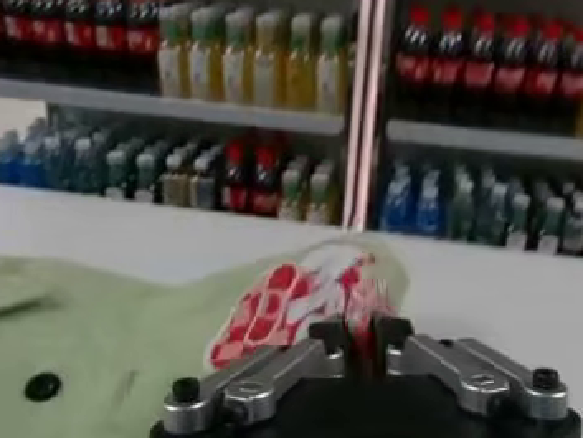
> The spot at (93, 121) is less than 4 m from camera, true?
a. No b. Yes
b
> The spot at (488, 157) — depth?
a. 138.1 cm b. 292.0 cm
a
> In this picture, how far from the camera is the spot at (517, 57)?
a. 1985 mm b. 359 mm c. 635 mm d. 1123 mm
d
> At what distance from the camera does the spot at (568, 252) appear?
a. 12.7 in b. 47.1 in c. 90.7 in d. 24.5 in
b
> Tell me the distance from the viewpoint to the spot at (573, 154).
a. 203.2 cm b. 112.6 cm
b
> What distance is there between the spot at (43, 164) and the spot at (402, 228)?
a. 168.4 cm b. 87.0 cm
b
